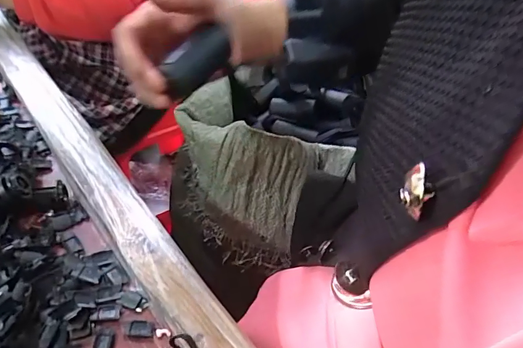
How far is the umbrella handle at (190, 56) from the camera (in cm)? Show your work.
Endpoints: (166, 84), (228, 34)
Physical size ≈ 6.0 cm
Size in pixels = √((228 − 166)² + (84 − 34)²) = 80 px
Focal length ≈ 390 px
Depth = focal length × physical size / size in pixels = 390 × 6.0 / 80 = 29.2 cm
